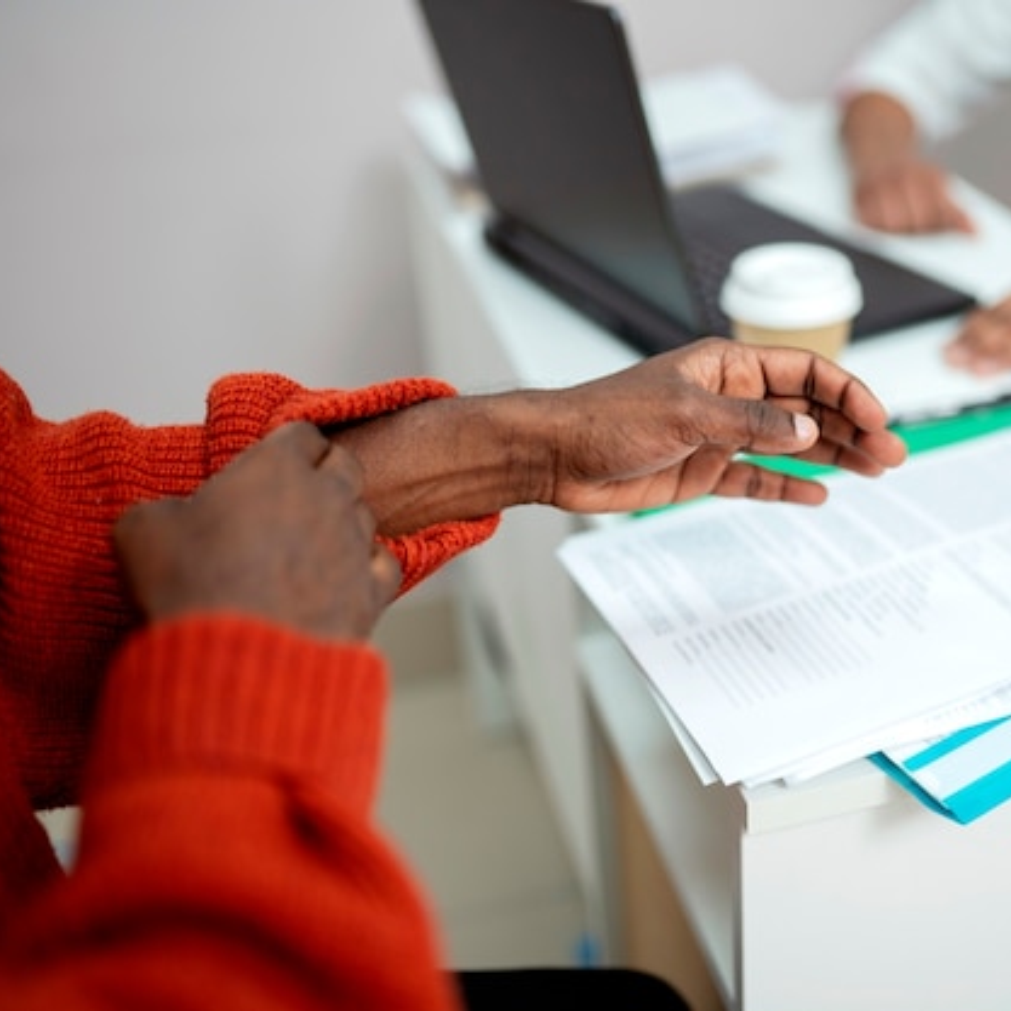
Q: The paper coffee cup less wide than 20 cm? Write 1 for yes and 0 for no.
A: 1
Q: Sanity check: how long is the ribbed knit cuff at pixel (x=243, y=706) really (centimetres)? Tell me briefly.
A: Around 10.1 cm, longest side.
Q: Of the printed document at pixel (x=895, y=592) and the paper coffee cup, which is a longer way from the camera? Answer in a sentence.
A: The paper coffee cup is deeper.
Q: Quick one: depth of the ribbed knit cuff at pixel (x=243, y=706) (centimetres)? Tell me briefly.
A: About 71.2 cm from the camera.
